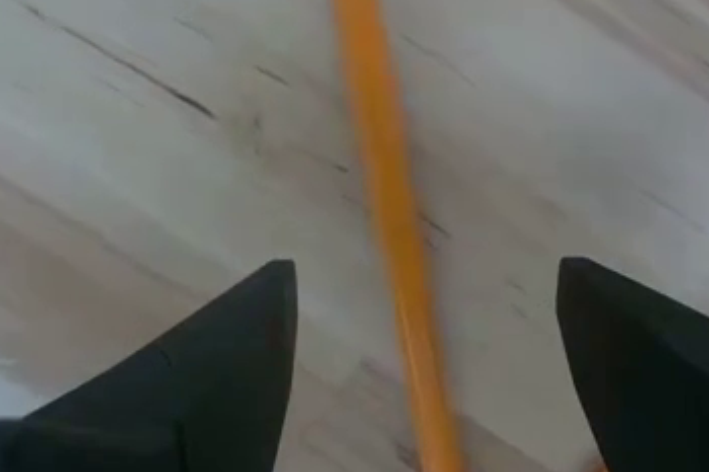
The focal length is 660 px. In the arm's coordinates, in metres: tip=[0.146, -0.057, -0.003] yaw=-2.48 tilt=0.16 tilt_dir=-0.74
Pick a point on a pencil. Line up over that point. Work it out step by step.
Pencil: at (373, 146)
Going straight down, the gripper lands at: (426, 249)
Gap right in the picture ~ -0.009 m
Gap up in the picture ~ 0.020 m
Picture right, in the arm's axes = (cos(yaw), sin(yaw)) = (cos(-2.48), sin(-2.48)) = (-0.789, -0.614)
Picture up, in the arm's axes = (-sin(yaw), cos(yaw)) = (0.614, -0.789)
Move = gap right * picture right + gap up * picture up = -0.009 * (-0.789, -0.614) + 0.020 * (0.614, -0.789) = (0.019, -0.010) m
Goal = tip + move = (0.146, -0.057) + (0.019, -0.010) = (0.165, -0.067) m
Length of the move = sqrt(0.019**2 + (-0.010)**2) = 0.021 m
Lined up already (within 0.02 m)? 0.021 >= 0.02, so no
